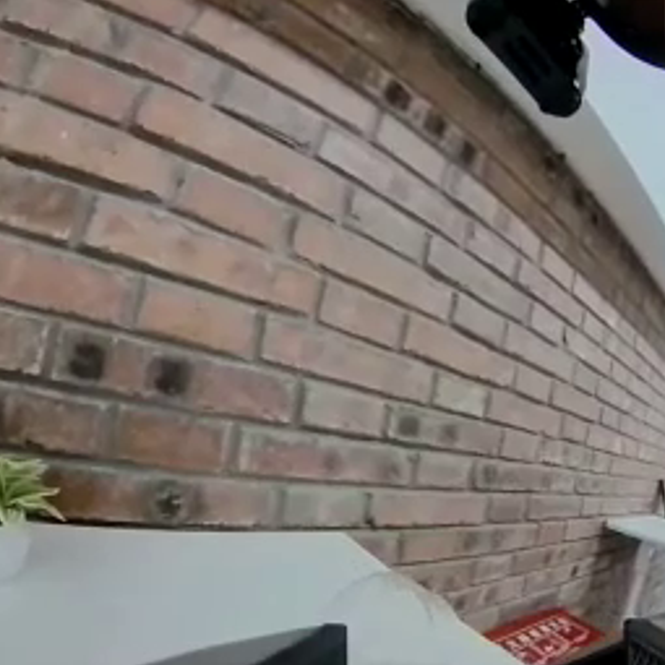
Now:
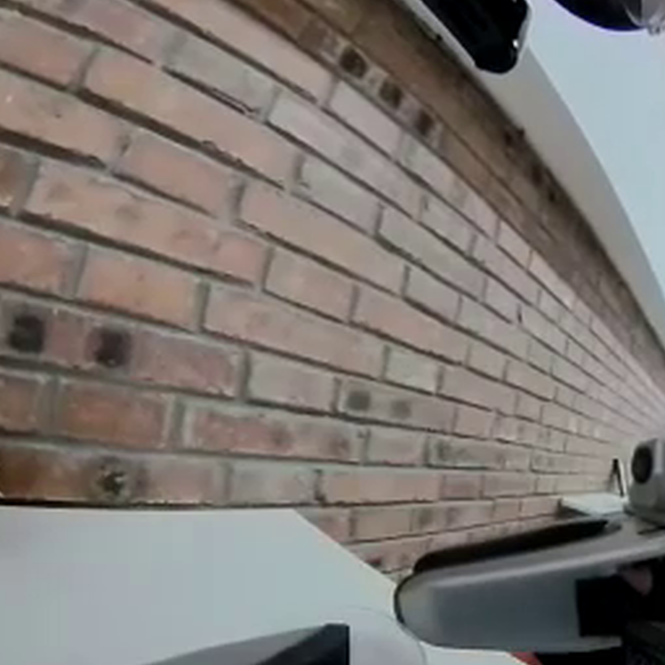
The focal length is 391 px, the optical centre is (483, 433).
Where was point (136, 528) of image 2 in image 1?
[190, 548]
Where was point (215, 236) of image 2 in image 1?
[270, 268]
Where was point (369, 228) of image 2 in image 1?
[417, 257]
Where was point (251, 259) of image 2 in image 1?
[305, 290]
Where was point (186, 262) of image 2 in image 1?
[242, 293]
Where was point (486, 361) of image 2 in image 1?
[532, 384]
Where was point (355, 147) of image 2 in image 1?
[402, 178]
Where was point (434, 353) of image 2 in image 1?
[480, 378]
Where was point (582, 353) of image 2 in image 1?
[627, 373]
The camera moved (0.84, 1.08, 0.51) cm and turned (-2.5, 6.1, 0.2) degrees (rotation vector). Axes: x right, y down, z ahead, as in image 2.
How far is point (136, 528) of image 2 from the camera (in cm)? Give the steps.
Match in image 1: (190, 548)
Lens distortion: too large to triangulate
Estimated depth ≈ 27.6 cm
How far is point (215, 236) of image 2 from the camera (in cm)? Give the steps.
Match in image 1: (270, 268)
Lens distortion: too large to triangulate
Estimated depth ≈ 31.8 cm
